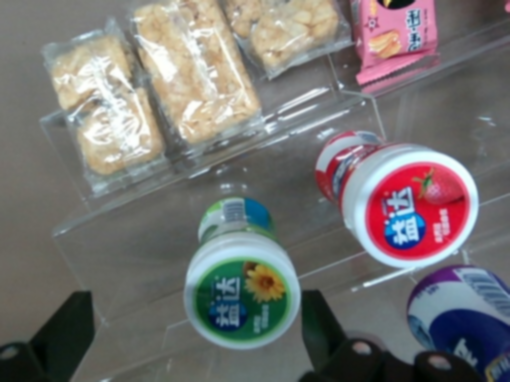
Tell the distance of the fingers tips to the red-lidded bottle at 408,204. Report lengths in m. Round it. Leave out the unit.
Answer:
0.10
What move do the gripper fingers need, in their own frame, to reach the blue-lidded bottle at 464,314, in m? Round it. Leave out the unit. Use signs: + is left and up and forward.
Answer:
[-0.11, -0.01, 0.00]
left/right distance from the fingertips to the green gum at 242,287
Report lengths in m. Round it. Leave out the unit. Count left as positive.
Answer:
-0.02
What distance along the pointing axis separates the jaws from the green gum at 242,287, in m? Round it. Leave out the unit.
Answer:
0.01
